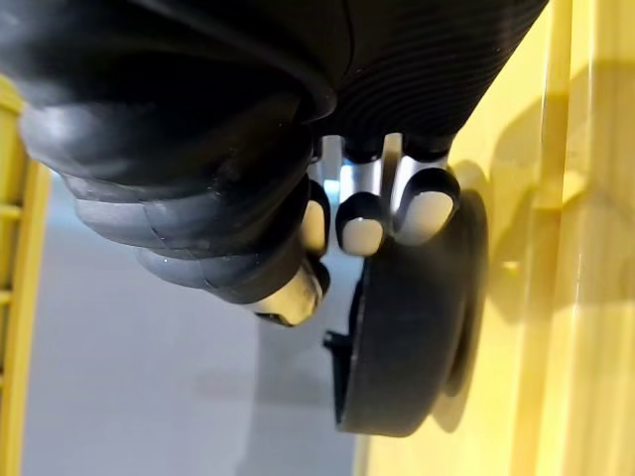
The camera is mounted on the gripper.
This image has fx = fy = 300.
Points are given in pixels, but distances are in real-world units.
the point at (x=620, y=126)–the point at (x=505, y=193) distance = 6 cm
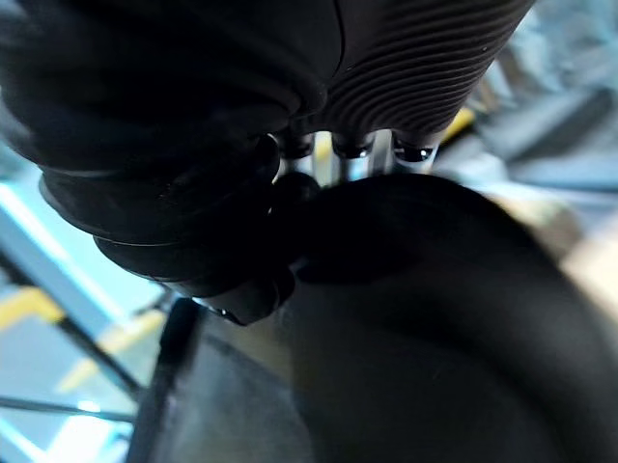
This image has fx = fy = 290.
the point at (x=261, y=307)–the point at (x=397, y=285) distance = 5 cm
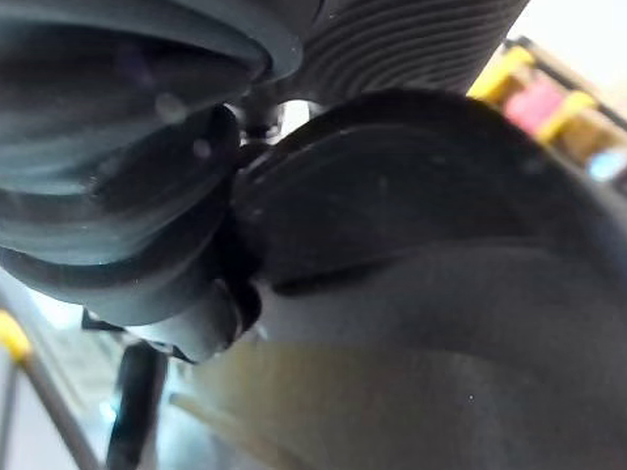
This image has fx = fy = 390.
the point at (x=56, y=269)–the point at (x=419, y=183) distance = 6 cm
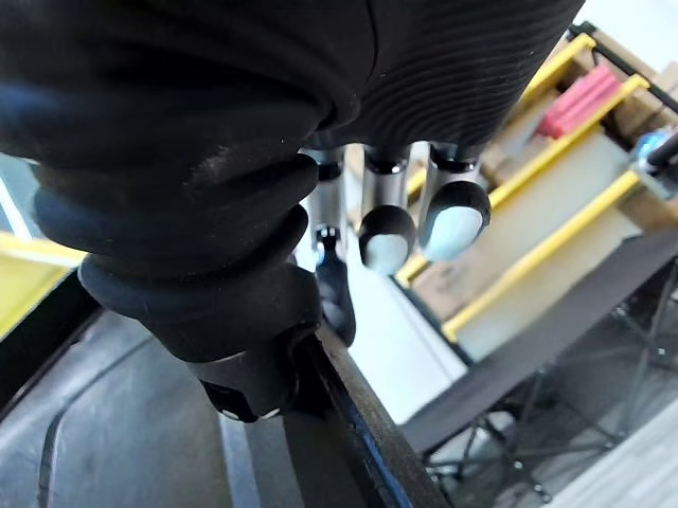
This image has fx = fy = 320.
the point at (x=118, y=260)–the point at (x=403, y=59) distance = 7 cm
